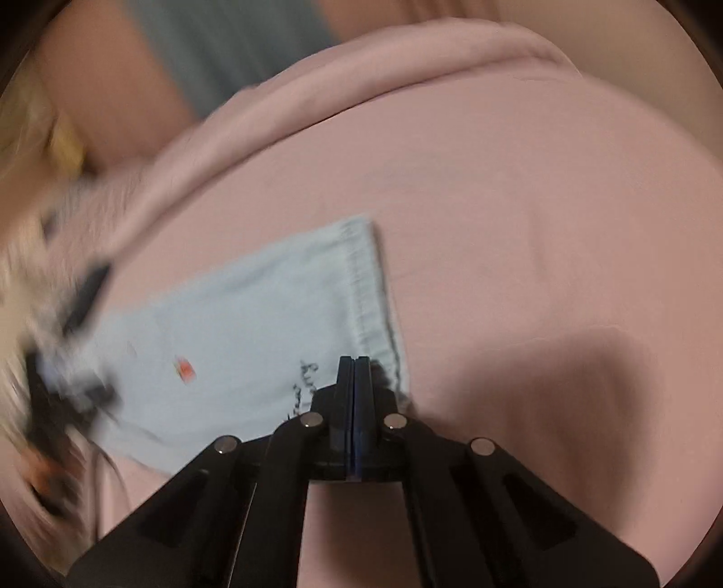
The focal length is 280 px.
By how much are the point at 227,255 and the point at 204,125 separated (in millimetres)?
942

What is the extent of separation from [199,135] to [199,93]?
0.380m

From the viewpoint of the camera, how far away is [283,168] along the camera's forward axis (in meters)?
0.273

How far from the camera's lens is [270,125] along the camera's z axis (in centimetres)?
35.9

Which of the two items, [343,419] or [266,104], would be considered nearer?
[343,419]

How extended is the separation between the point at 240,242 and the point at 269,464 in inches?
7.80

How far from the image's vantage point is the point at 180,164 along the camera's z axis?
0.416 m

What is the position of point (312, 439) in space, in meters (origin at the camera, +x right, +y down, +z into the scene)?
(-0.016, 0.042, 0.074)

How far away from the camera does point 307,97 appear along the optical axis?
0.331 metres

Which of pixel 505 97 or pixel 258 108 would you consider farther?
pixel 258 108

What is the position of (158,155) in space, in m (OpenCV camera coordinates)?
(-0.942, -0.638, 0.891)

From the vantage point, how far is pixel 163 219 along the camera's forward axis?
46.1 centimetres

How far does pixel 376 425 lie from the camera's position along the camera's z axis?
0.083m

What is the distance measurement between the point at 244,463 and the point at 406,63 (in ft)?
1.433

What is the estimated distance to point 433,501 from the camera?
4.8cm

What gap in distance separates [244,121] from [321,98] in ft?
0.454

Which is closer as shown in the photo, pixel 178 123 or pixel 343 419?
pixel 343 419

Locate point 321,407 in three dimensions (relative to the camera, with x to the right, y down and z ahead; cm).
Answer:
(-1.6, 3.9, 9.4)

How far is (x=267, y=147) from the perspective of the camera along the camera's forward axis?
382 mm

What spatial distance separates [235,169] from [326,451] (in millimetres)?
433

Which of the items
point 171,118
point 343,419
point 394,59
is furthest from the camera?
point 171,118

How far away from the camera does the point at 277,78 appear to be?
0.716 metres

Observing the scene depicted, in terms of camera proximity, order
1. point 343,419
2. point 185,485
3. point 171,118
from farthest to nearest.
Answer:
point 171,118
point 343,419
point 185,485
